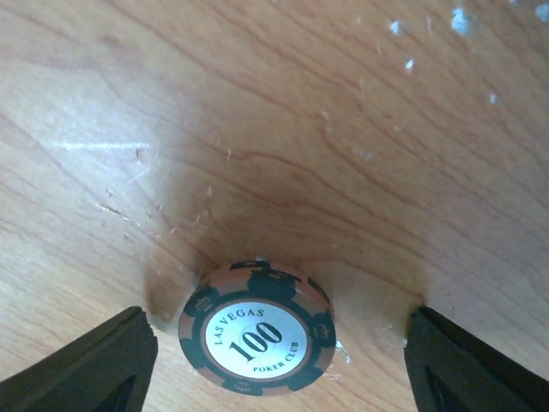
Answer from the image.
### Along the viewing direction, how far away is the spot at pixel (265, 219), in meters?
Maybe 0.084 meters.

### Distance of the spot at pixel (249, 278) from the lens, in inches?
3.0 inches or so.

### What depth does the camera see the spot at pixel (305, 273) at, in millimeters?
Looks like 90 millimeters.

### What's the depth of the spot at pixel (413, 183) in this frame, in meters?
0.078 meters.

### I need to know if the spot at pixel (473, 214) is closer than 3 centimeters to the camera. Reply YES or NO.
NO

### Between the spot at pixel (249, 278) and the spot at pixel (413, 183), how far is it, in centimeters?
Around 4.4 centimeters, point to point.

